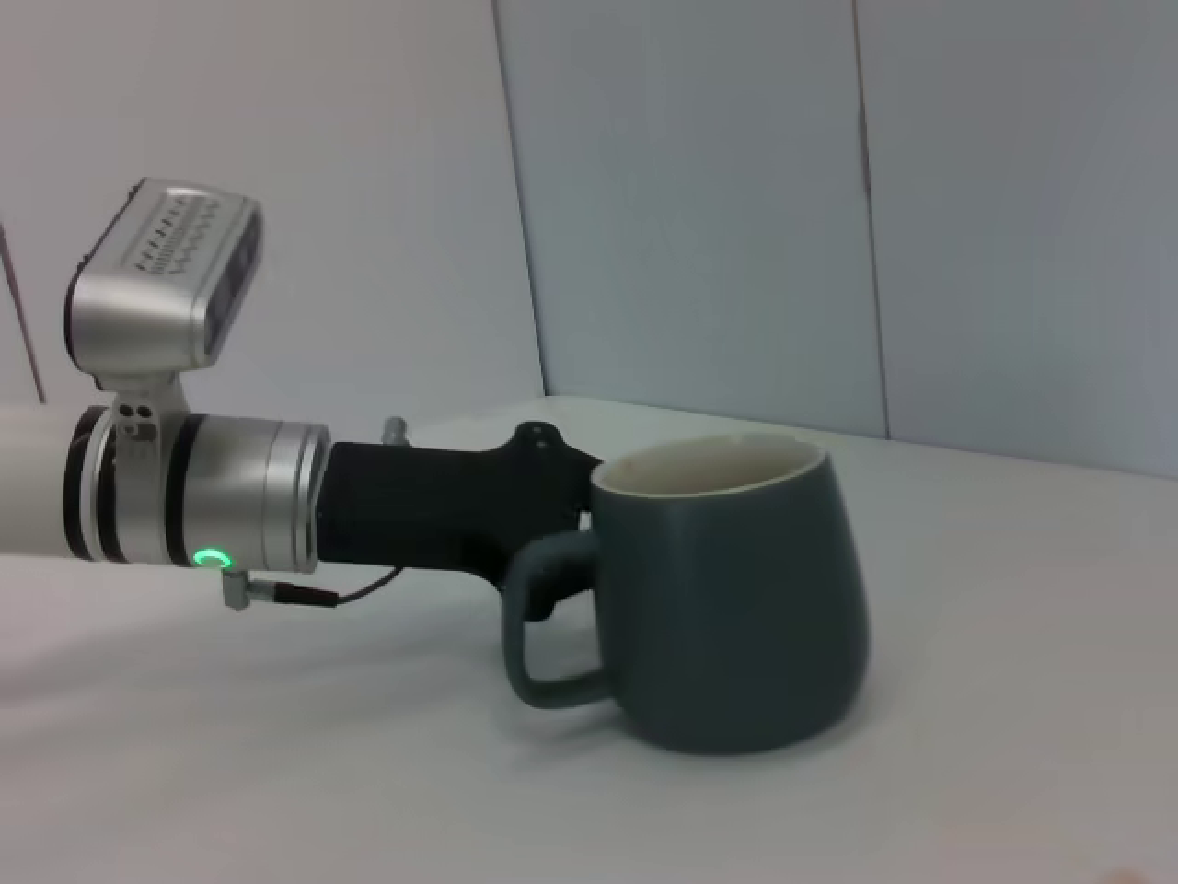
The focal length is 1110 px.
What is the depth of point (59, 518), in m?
0.392
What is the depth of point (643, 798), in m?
0.340
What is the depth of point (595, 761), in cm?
36.5
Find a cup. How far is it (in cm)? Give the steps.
Pixel: (727, 590)
Opposite edges: (503, 594), (864, 594)
Size in pixels = 864 - 503 = 361 px
Physical size: about 12.2 cm
Distance from the camera = focal length * physical size / size in pixels = 1110 * 12.2 / 361 = 37.5 cm
